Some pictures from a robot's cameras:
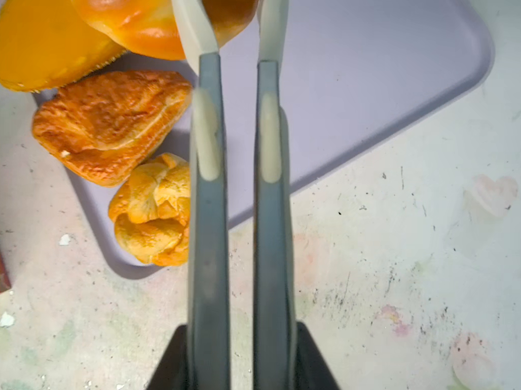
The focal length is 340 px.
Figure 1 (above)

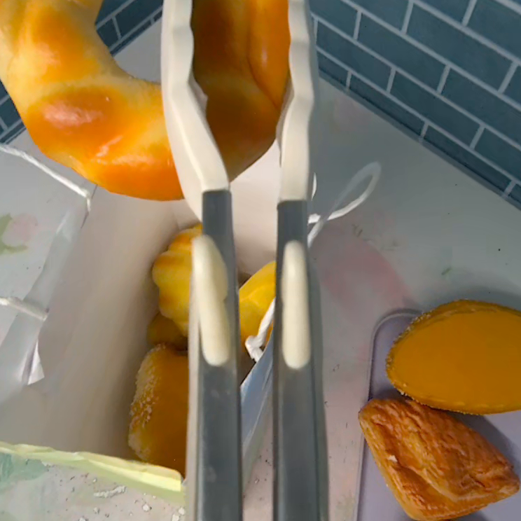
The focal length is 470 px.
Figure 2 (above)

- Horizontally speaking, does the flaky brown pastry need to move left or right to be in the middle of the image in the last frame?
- left
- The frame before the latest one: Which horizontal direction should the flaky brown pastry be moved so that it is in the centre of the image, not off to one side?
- right
